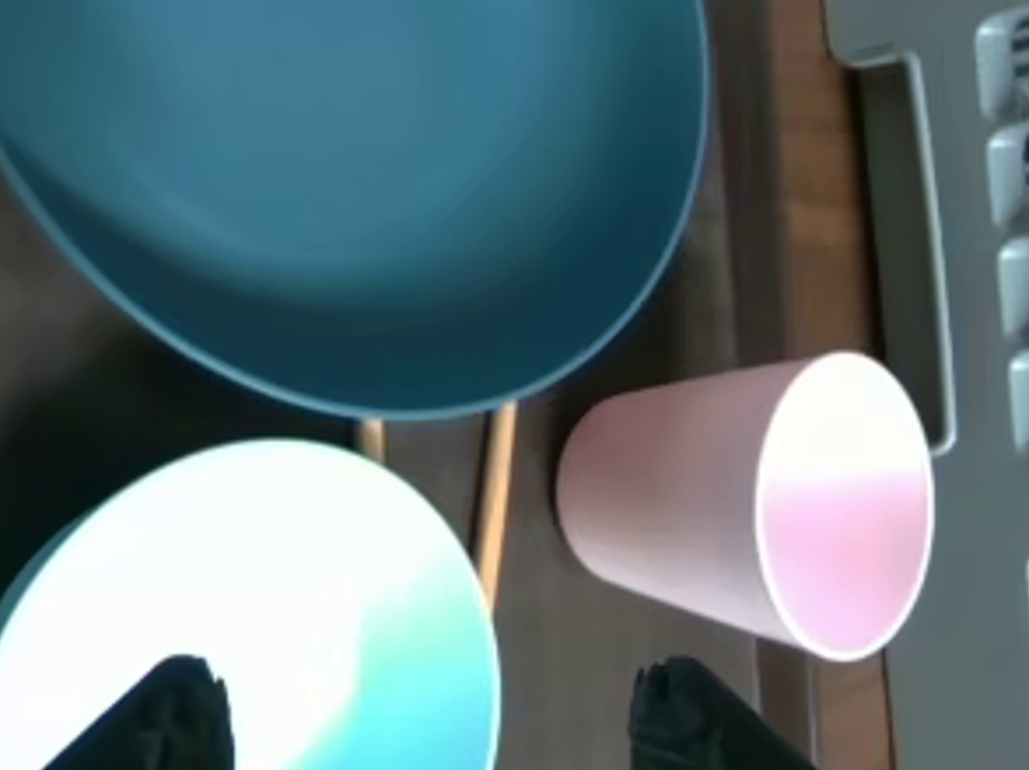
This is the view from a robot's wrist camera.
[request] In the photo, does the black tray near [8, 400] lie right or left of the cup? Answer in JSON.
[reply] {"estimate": "left"}
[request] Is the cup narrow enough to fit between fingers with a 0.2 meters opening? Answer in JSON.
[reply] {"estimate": true}
